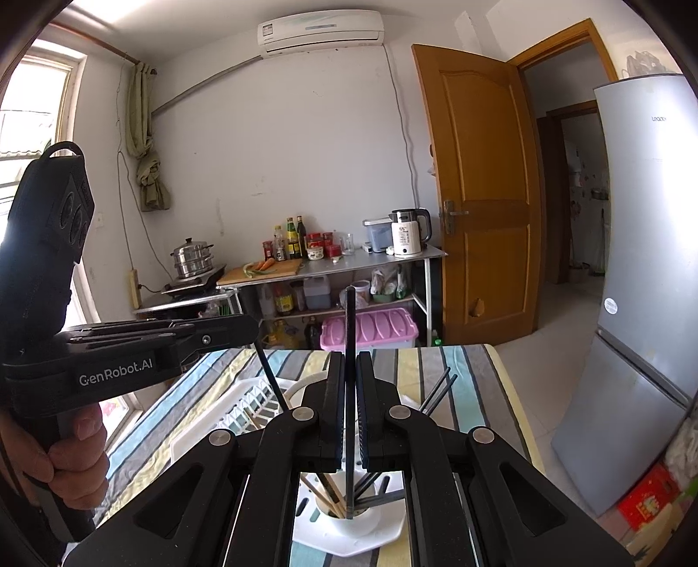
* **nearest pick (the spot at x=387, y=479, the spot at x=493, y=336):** the spot at x=387, y=479
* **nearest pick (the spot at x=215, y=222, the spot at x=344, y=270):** the spot at x=344, y=270
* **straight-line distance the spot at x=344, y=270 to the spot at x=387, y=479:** 1.1 m
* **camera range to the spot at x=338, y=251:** 1.6 m
